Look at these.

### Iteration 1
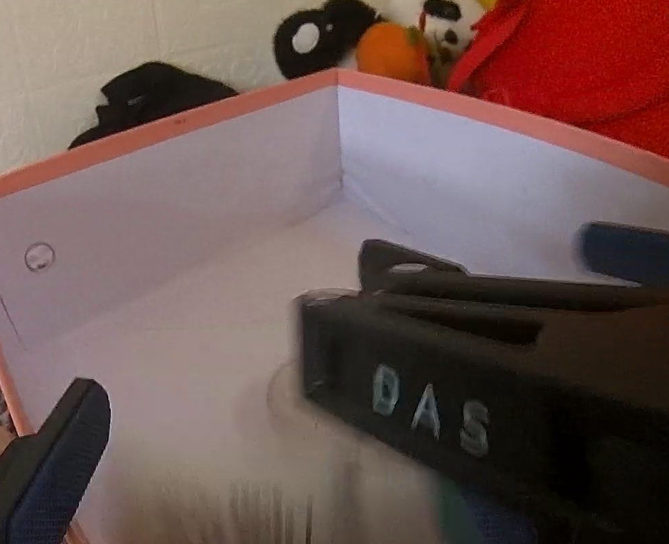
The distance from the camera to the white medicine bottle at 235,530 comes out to 201 millimetres.

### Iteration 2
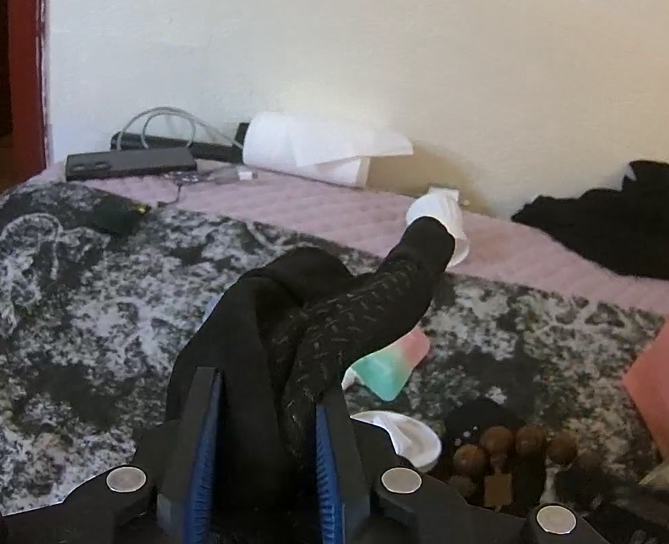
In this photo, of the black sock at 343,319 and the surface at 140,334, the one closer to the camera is the black sock at 343,319.
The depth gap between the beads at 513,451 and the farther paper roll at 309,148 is 321 millimetres.
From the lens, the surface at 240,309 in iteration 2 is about 124 millimetres away.
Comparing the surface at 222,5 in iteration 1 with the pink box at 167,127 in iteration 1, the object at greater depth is the surface at 222,5 in iteration 1.
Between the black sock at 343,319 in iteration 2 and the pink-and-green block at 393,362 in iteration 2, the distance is 244 millimetres.
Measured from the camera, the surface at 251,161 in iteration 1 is 361 millimetres away.
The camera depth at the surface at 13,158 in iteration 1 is 523 millimetres.
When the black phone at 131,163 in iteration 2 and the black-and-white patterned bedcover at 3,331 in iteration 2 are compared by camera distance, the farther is the black phone.
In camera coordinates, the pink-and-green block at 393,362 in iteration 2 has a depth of 359 millimetres.
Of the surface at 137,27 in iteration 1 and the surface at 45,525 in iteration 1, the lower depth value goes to the surface at 45,525 in iteration 1.
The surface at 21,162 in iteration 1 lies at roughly 532 millimetres from the camera.
